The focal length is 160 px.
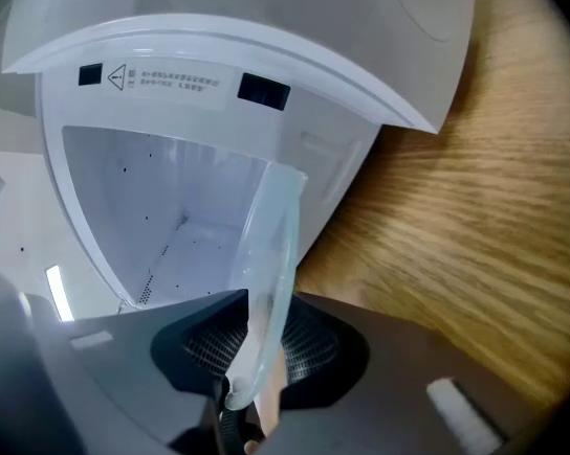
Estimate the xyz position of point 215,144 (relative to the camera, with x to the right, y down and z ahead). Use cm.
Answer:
(-3.3, -4.0, 6.5)

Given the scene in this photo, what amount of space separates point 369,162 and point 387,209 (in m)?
0.036

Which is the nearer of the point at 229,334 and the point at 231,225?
the point at 229,334

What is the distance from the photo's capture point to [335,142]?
0.235 ft

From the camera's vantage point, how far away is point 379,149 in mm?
89

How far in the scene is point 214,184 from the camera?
0.347m

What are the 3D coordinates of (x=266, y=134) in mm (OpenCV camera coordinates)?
(-8, -43, 66)

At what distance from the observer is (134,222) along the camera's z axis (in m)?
0.183

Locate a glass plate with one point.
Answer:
(275, 253)

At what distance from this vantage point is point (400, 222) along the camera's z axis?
7.5cm

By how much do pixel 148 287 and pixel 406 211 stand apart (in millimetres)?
358

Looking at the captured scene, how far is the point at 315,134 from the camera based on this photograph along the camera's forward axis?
6.8cm

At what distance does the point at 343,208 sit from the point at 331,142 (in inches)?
2.28

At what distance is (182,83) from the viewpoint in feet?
0.143

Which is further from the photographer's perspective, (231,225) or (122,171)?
(231,225)

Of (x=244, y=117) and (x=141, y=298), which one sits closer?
(x=244, y=117)

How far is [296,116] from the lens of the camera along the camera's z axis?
0.202ft

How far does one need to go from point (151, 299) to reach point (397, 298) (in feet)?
1.071
